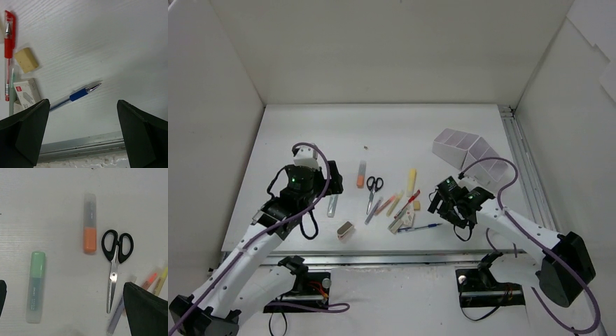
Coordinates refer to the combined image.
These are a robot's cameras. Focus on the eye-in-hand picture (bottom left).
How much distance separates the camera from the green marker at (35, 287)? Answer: Approximately 32.1 cm.
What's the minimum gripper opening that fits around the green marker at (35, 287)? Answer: About 2.5 cm, judging by the image.
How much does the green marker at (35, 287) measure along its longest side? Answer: 11.9 cm, roughly.
